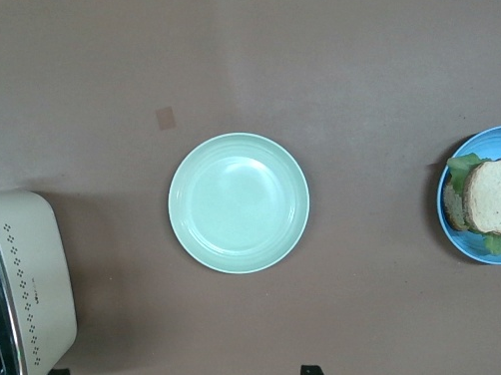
Robot gripper fingers open to 0.3 meters: is the mint-green plate located at (240, 194) too wide to fit between them? True or false?
False.
Compared with the bread slice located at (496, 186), which side is the mint-green plate located at (240, 194) on in the image, left or right?
left
